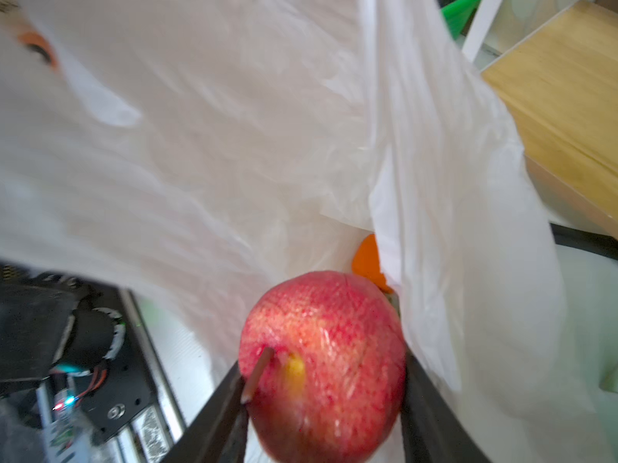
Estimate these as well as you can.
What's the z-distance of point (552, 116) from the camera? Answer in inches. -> 7.8 in.
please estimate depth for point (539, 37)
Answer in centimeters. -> 23.2 cm.
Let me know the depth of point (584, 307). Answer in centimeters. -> 28.3 cm.
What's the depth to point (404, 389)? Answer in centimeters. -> 7.9 cm.
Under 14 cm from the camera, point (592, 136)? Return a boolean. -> False
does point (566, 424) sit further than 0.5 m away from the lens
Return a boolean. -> False
